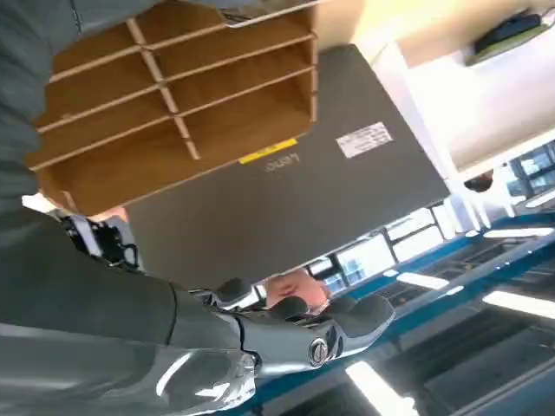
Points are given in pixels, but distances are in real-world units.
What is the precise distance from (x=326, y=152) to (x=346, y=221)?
0.284 ft

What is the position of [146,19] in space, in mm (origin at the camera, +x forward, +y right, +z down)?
(195, -67, -97)

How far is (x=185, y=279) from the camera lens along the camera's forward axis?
1.300 ft

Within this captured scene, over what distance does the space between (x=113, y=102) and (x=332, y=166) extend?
10.78 inches

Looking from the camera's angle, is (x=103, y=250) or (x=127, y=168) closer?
(x=127, y=168)

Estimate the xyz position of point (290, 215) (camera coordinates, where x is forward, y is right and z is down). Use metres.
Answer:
(0.420, 0.015, 0.008)

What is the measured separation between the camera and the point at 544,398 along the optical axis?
2049mm

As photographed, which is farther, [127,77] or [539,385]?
[539,385]

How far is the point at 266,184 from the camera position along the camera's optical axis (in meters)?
0.429

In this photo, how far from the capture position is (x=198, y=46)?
21.7 cm

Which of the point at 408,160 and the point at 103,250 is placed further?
the point at 103,250

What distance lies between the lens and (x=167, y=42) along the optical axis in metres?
0.193

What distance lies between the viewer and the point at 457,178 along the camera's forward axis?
56.6 cm

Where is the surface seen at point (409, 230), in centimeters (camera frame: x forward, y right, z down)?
(532.1, 191.0, 33.1)

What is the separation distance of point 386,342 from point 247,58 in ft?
13.705

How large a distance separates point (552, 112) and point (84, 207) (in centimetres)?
90.8

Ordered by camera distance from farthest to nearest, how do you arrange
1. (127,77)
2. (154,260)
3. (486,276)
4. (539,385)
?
(486,276) → (539,385) → (154,260) → (127,77)

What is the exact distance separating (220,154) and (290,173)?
0.527 feet

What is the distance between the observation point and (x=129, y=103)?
9.10 inches

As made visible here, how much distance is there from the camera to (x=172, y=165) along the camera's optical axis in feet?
0.919

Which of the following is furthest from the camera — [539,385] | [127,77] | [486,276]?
[486,276]

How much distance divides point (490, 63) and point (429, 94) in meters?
0.165

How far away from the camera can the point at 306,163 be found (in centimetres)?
43.7
